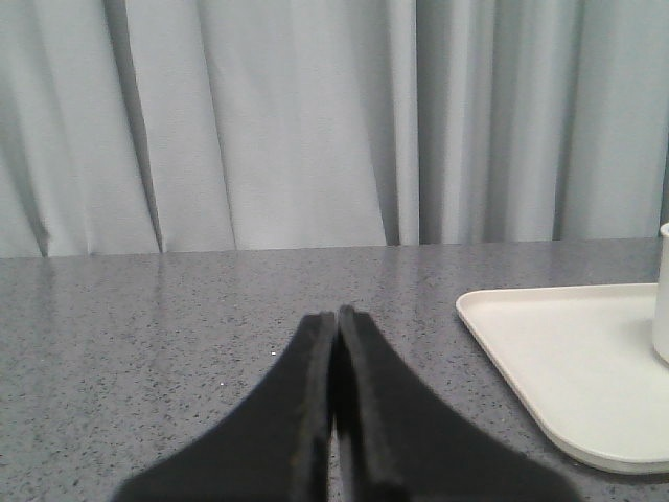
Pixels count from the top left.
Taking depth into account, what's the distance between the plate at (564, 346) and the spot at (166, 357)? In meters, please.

0.289 meters or so.

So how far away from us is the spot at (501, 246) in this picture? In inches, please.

25.0 inches from the camera.

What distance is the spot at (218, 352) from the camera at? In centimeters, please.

Roughly 37.9 centimeters from the viewpoint.

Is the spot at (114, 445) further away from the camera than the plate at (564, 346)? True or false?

false

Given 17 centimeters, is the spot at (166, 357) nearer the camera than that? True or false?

false

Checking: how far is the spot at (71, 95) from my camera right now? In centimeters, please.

Looks like 58.0 centimeters.

